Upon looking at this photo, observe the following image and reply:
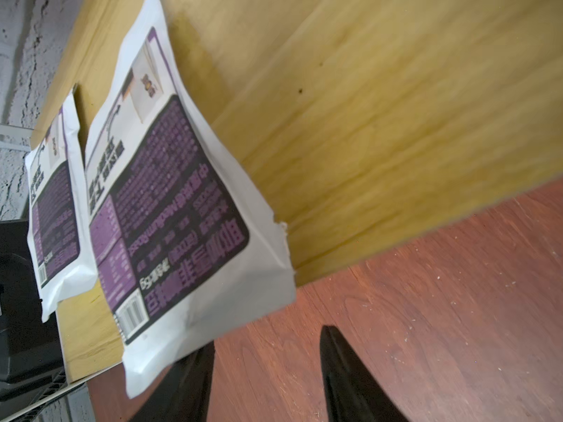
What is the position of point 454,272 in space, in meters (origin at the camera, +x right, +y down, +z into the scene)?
(0.129, 0.043, 0.186)

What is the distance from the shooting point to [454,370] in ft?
0.61

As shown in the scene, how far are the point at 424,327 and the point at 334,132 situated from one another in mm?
194

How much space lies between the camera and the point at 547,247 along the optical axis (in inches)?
6.43

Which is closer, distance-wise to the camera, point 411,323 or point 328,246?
point 328,246

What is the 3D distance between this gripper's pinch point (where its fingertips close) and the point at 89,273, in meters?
0.11

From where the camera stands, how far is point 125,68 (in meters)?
0.10

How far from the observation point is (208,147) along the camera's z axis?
7.5 centimetres

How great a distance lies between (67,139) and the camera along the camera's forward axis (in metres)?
0.14

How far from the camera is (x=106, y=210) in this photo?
0.10m

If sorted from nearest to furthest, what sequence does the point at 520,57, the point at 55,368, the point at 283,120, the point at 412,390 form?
the point at 520,57, the point at 283,120, the point at 412,390, the point at 55,368

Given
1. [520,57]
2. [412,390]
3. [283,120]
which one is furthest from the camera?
[412,390]

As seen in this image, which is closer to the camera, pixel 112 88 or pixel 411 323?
pixel 112 88

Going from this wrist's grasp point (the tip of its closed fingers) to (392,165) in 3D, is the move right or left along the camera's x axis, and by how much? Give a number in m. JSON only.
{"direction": "right", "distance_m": 0.032}

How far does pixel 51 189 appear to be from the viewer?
5.73 inches

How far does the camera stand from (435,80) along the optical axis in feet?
0.18

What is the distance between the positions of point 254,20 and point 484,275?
209 mm

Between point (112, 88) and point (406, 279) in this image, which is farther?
point (406, 279)

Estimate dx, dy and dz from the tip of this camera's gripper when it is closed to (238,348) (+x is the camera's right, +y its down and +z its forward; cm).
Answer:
(-4.8, 10.5, 19.0)

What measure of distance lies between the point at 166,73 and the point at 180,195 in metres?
0.04

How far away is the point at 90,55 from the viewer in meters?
0.13

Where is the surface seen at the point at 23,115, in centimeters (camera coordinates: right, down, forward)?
(-31.1, -10.7, 26.5)

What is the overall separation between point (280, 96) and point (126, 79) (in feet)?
0.25

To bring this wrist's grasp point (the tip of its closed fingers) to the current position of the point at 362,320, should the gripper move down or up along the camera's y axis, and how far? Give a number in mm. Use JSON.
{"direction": "down", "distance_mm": 42}

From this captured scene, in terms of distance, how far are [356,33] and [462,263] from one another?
0.604ft

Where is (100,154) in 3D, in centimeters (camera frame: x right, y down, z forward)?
(-8.6, -2.5, 10.7)

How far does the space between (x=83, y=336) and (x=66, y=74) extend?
160 millimetres
